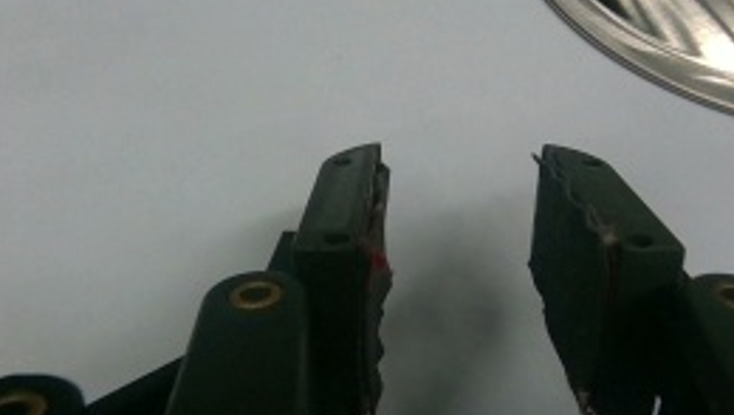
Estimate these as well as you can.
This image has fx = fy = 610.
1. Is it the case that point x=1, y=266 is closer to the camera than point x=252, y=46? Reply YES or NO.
YES.
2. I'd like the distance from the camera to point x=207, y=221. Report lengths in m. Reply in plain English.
About 0.127 m.
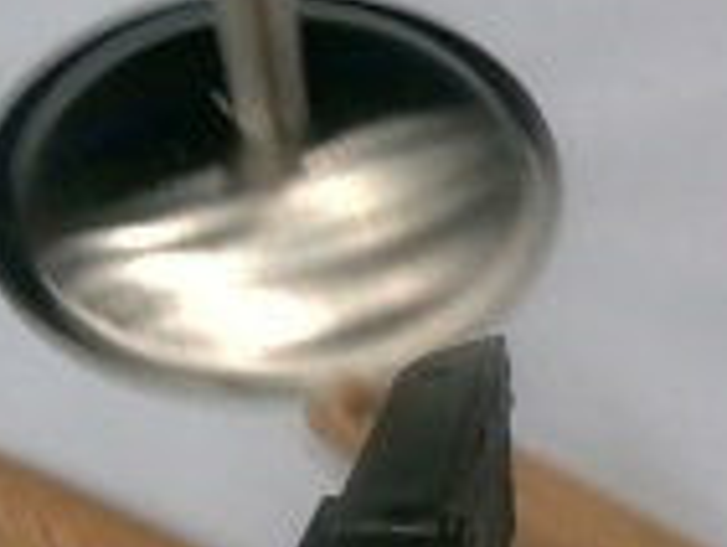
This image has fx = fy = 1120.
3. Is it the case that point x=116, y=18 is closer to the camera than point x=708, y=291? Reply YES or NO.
NO.
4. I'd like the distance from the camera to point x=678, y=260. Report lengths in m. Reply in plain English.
About 0.286 m.
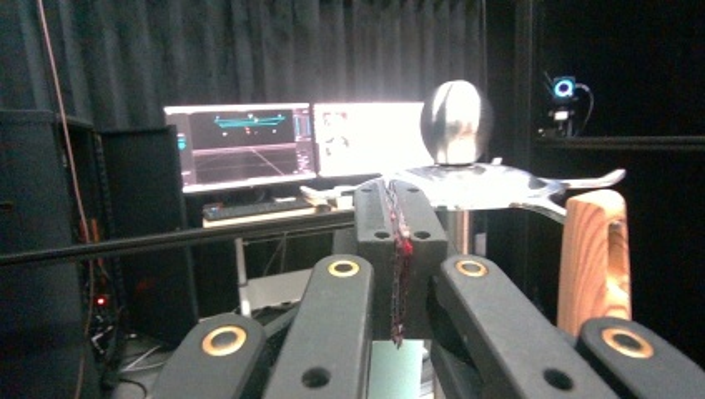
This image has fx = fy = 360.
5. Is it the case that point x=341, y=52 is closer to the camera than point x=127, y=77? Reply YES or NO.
NO.
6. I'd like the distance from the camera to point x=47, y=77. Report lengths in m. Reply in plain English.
About 1.501 m.
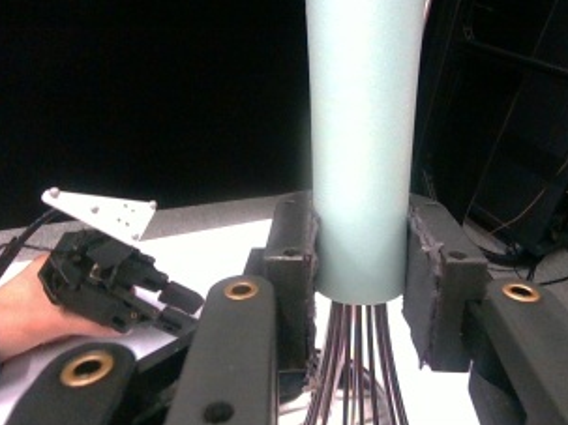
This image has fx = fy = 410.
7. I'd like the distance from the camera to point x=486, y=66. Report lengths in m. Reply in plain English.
About 1.264 m.
